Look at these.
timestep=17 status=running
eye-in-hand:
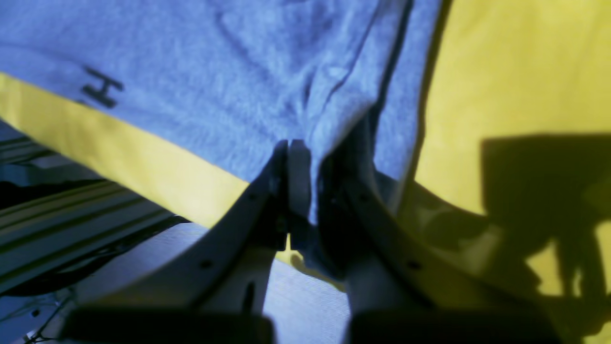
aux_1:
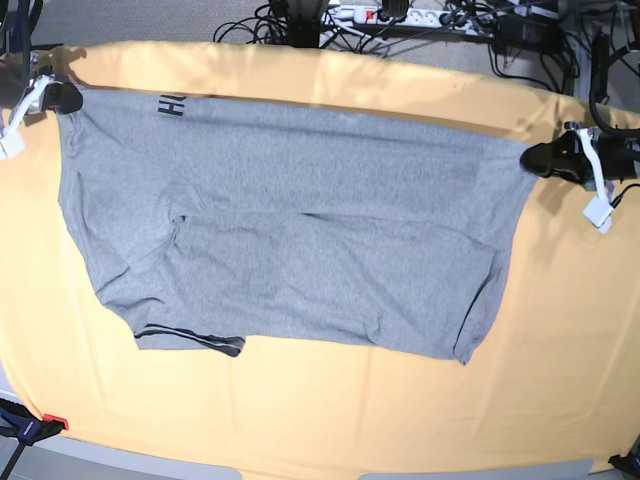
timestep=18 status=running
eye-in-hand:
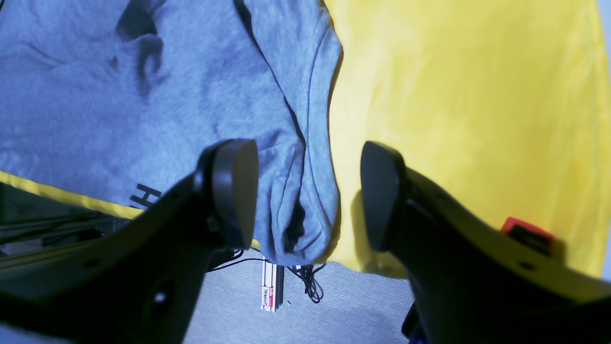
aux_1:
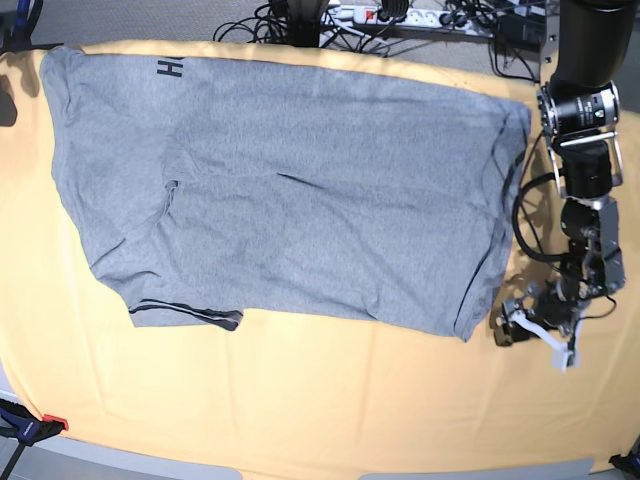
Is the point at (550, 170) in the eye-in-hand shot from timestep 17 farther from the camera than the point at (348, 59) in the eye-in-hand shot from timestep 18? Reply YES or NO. NO
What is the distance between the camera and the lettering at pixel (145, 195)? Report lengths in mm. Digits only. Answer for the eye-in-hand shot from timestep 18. 285
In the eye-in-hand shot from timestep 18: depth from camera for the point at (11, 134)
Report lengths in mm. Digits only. 342
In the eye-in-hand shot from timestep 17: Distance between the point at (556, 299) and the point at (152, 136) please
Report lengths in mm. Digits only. 231
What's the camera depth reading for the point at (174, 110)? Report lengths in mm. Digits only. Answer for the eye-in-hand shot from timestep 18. 274
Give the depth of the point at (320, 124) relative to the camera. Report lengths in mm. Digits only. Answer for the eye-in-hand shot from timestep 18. 231
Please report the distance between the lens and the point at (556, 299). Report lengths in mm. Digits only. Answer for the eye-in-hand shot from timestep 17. 109
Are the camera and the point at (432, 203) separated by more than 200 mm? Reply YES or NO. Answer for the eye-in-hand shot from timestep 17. NO
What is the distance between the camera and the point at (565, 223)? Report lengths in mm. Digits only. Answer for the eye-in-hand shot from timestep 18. 178
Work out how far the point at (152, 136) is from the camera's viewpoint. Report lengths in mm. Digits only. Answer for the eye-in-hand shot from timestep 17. 173
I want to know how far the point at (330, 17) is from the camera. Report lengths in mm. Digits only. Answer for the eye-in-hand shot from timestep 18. 230
